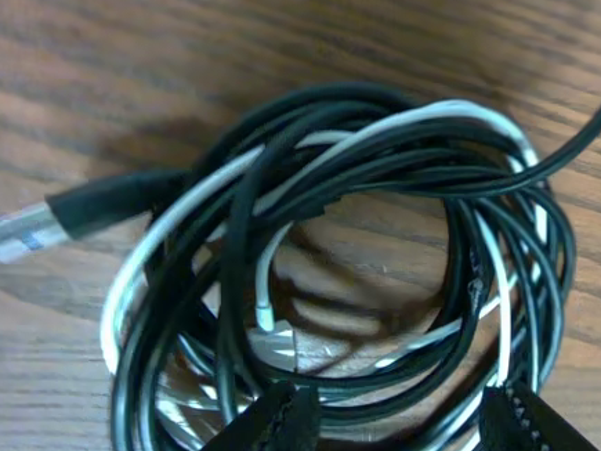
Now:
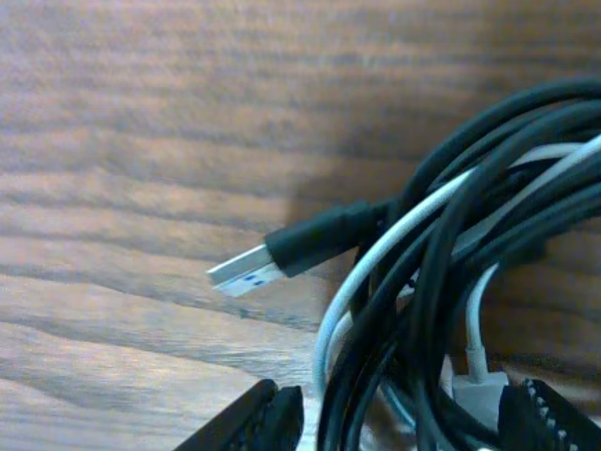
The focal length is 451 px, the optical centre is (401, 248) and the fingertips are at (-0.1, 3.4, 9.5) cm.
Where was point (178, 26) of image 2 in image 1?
out of view
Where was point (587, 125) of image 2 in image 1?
[356, 116]
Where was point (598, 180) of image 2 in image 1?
[363, 162]
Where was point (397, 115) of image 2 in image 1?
[200, 53]
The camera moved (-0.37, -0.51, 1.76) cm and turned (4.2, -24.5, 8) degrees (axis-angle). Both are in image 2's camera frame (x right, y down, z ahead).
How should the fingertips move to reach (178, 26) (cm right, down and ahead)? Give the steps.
Match in image 1: out of view, so can't triangulate
Depth by eye ≈ 12.0 cm
Right of the camera = (x − centre x) × depth / focal length = (178 − 401) × 12.0 / 451 = -5.9 cm
Down from the camera = (y − centre y) × depth / focal length = (26 − 248) × 12.0 / 451 = -5.9 cm
Offset = (right, down, depth) − fingertips = (-5.9, -5.9, 12.0) − (-0.1, 3.4, 9.5) = (-5.8, -9.3, 2.5) cm
Between the fingers? no
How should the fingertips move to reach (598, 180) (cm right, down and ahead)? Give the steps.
Match in image 1: (363, 162)
Lens distortion: small
With the camera's turn undone = (363, 162) rotated by (-4.2, 24.5, -8) degrees = (551, 185)
Parallax in x = 551 − 598 = -47 px
Pixels from centre = 551 − 401 = 150 px
Depth = (focal length × move right − pixels from centre × move ahead) / parallax = (451 × (-0.37) − 150 × 1.76) / (-47) = (-166.87 − 264) / (-47) = -430.87 / (-47) = 9.2 cm
Right of the camera = (x − centre x) × depth / focal length = (598 − 401) × 9.2 / 451 = 4.0 cm
Down from the camera = (y − centre y) × depth / focal length = (180 − 248) × 9.2 / 451 = -1.4 cm
Offset = (right, down, depth) − fingertips = (4.0, -1.4, 9.2) − (-0.1, 3.4, 9.5) = (4.1, -4.8, -0.3) cm
Between the fingers? no
